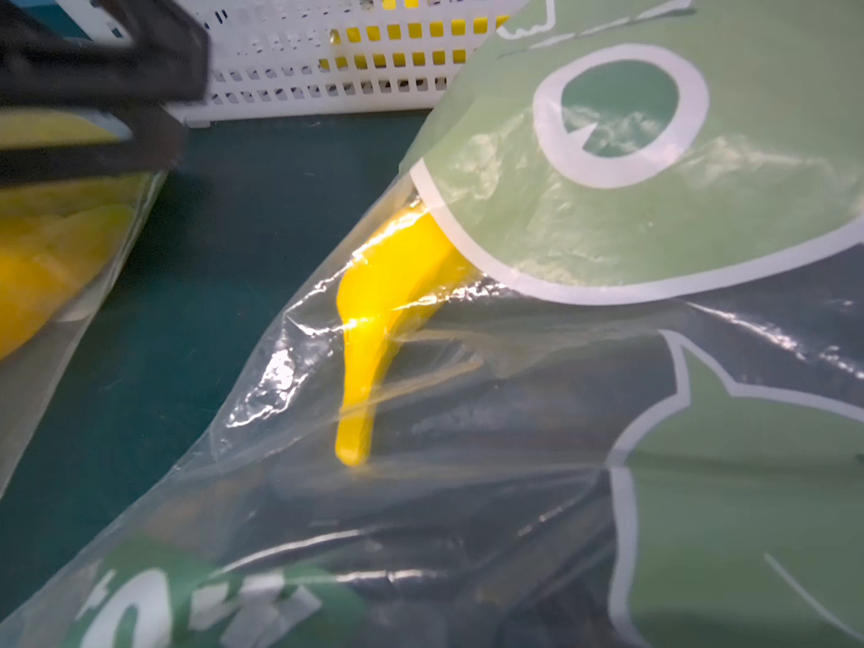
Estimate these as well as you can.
Looking through the wrist camera, the vertical separation between the gripper's forward line and the white basket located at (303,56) is 12.2 cm up.
The approach-axis offset between the TCP and the white basket is 21.0 cm.
